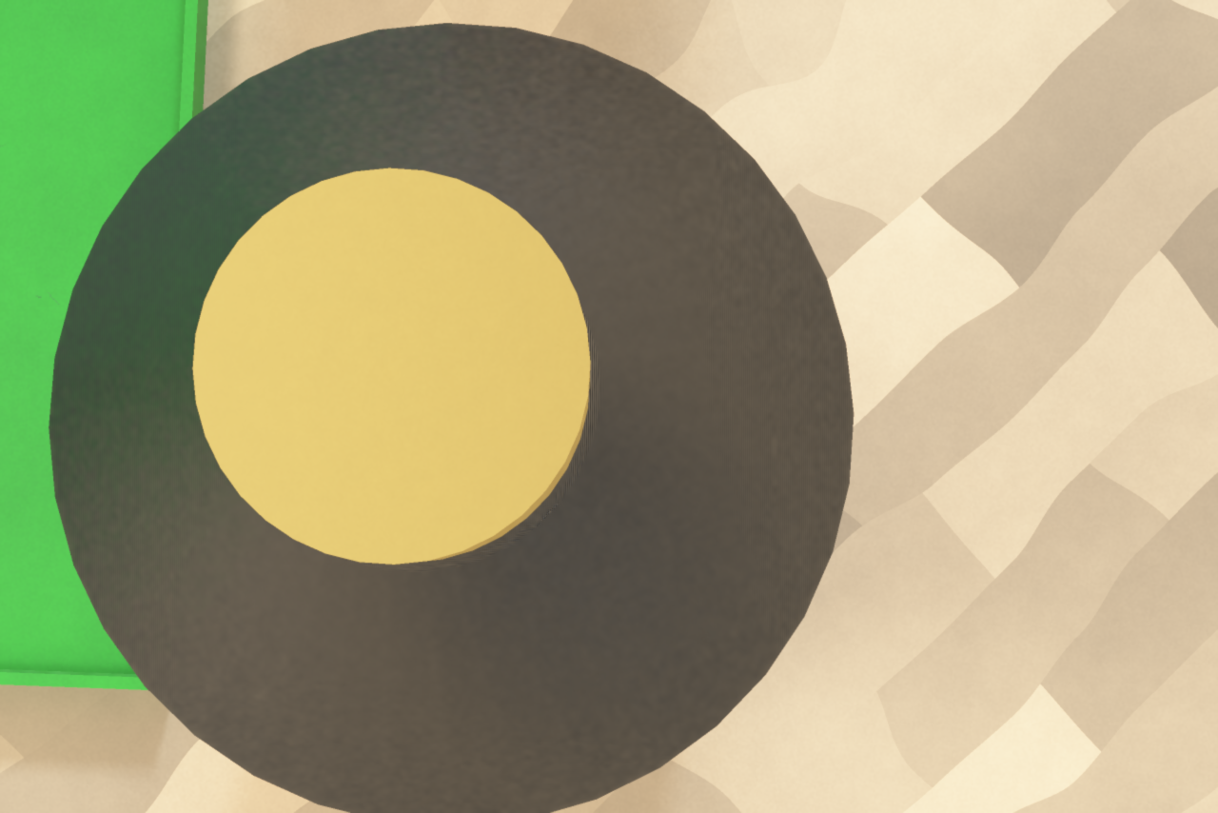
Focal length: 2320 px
Prompt: How far does pixel (x=667, y=406) lie from the point of view of this shot? Use m. Roughly is fine. Digits only.
Response: 0.21

Prompt: I need to know which of pixel (x=622, y=89) and the bottle located at (x=451, y=423) is farther from the camera.
Response: pixel (x=622, y=89)

Prompt: So how far away from us is pixel (x=809, y=611) in this picture? Use m. Roughly is fine. Digits only.
Response: 0.48

